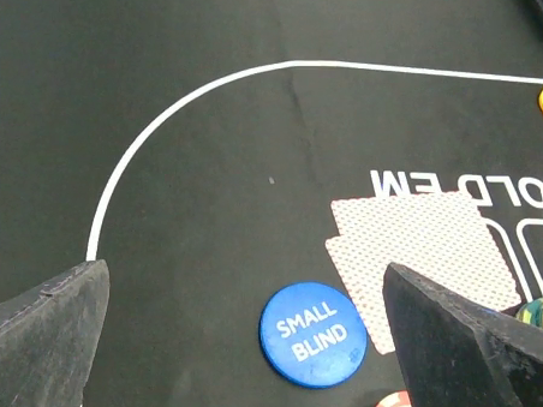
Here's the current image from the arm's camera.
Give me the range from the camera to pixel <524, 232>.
27.2 centimeters
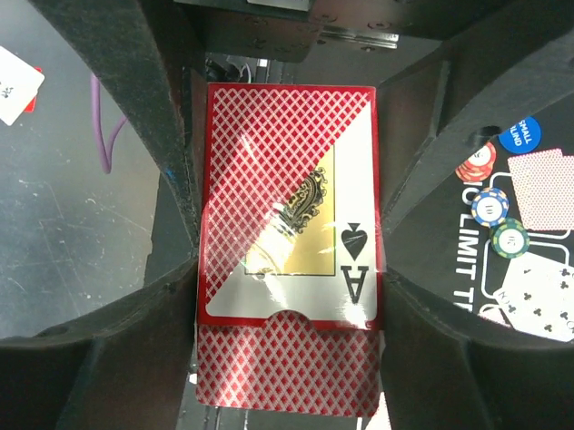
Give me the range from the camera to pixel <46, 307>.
46.7 centimeters
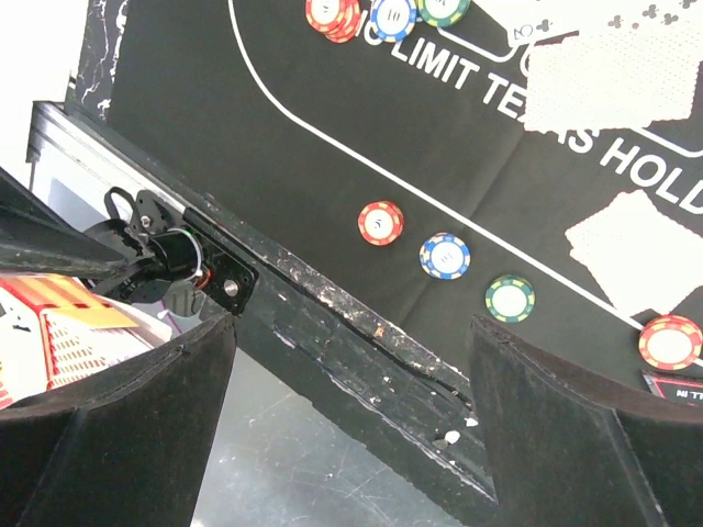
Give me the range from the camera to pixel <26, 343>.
12.6 centimeters
